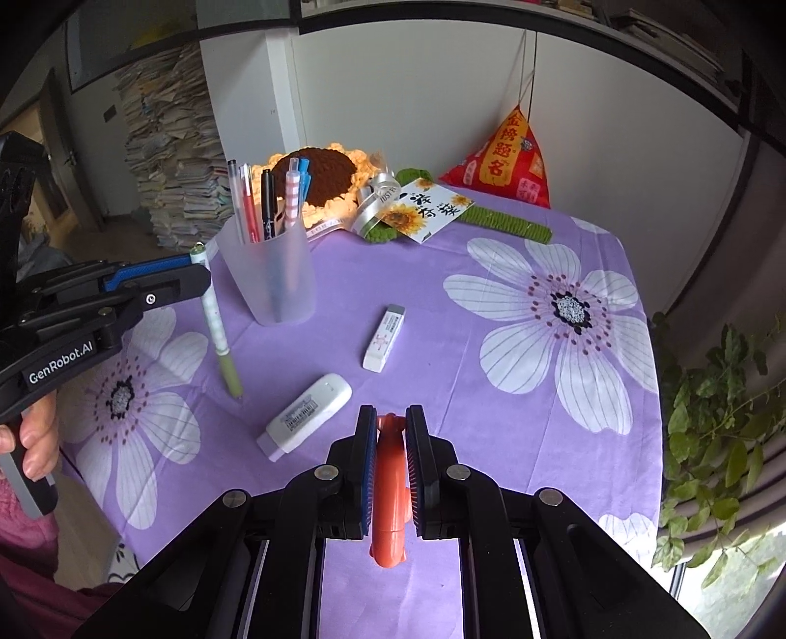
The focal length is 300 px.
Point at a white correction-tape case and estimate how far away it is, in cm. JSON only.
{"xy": [305, 416], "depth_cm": 19.7}
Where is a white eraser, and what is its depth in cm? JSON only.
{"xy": [384, 337], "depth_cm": 24.5}
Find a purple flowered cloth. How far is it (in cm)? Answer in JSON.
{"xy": [491, 393], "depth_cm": 22.1}
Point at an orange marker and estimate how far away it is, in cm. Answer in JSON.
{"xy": [389, 492], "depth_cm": 10.5}
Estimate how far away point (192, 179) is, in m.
0.879
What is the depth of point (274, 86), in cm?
47.3
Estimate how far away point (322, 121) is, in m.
0.582
